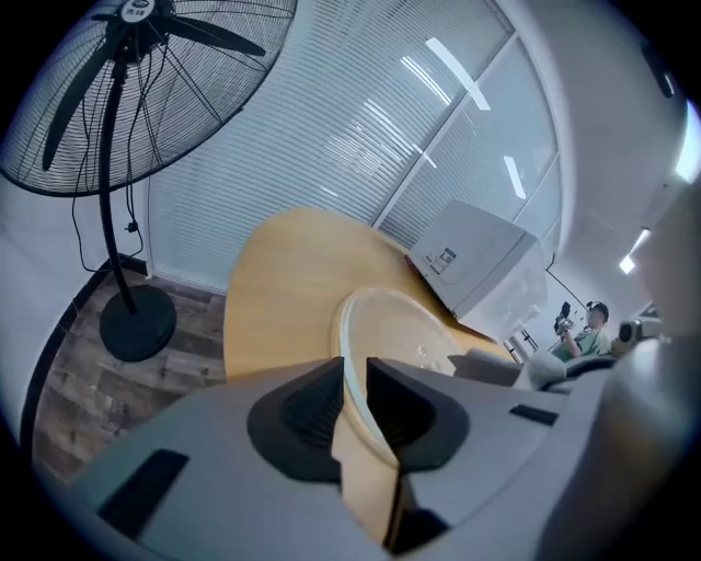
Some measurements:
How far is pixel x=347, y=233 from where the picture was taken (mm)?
about 420 mm
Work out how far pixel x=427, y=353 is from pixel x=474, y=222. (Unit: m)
about 0.35 m
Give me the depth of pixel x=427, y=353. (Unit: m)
about 0.19 m
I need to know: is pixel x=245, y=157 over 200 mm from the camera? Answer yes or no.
yes
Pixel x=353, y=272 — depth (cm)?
about 27 cm
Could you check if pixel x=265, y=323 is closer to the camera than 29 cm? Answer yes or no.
yes
